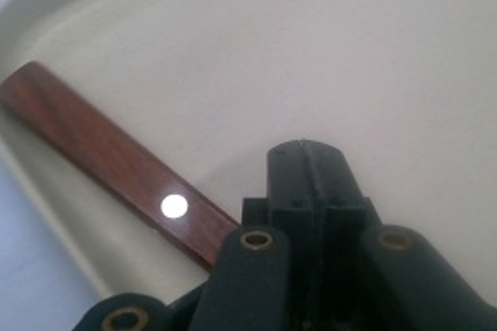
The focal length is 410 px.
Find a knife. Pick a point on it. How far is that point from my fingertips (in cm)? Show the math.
Where the fingertips would meet: pixel (296, 193), depth ≈ 11.2 cm
Knife: pixel (114, 163), depth ≈ 10.9 cm
Forward = object depth - fingertip depth = 10.9 - 11.2 = -0.3 cm
Right of the fingertips ≈ -4.9 cm
Down from the fingertips ≈ -0.8 cm
Total distance = sqrt(forward^2 + right^2 + down^2) = sqrt((-0.3)^2 + (-4.9)^2 + (-0.8)^2) = 5.0 cm
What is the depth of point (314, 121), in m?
0.122
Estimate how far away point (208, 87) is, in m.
0.125
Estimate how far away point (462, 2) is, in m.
0.141
